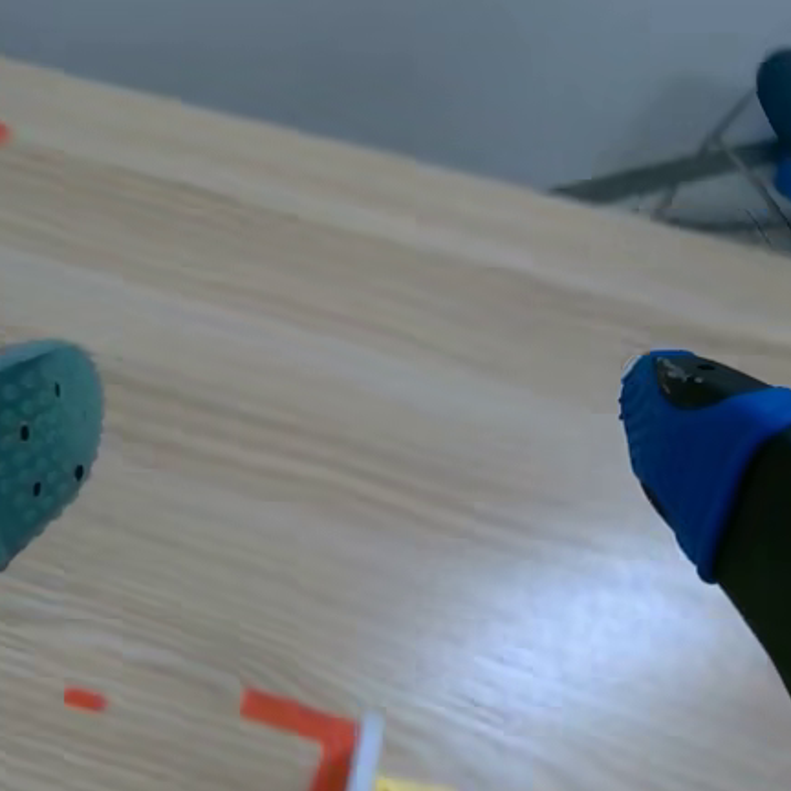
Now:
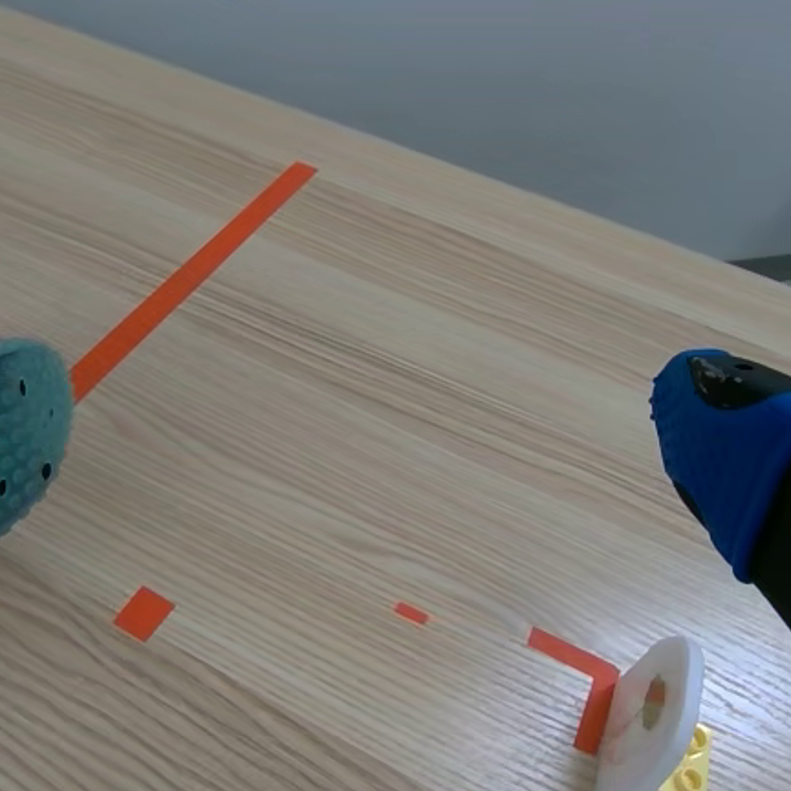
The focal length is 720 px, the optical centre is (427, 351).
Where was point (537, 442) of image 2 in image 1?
[268, 441]
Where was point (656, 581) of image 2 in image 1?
[411, 599]
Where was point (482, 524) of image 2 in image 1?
[189, 561]
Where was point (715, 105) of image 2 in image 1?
[551, 14]
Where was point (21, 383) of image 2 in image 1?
on the gripper
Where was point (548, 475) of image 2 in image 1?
[280, 482]
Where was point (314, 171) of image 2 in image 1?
[5, 130]
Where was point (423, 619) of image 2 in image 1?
[101, 705]
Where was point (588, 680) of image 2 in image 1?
[317, 748]
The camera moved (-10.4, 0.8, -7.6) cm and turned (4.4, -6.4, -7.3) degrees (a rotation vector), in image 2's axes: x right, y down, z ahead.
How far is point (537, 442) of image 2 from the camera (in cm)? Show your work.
Match in image 1: (268, 441)
Lens distortion: small
Corrected for the turn = (268, 441) rotated by (-4.4, 6.4, 7.3) degrees = (336, 480)
Shift in x = 336 - 537 = -201 px
Pixels from centre = 336 - 427 = -91 px
Depth = (focal length × move right - pixels from centre × move ahead) / shift = (720 × (-10.4) - (-91) × (-7.6)) / (-201) = (-7488 - 691.6) / (-201) = -8179.6 / (-201) = 40.7 cm
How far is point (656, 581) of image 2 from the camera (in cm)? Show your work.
Match in image 1: (411, 599)
Lens distortion: small
Corrected for the turn = (411, 599) rotated by (-4.4, 6.4, 7.3) degrees = (456, 664)
Shift in x = 456 - 656 = -200 px
Pixels from centre = 456 - 427 = 29 px
Depth = (focal length × move right - pixels from centre × move ahead) / shift = (720 × (-10.4) - 29 × (-7.6)) / (-200) = (-7488 - (-220.4)) / (-200) = -7267.6 / (-200) = 36.3 cm
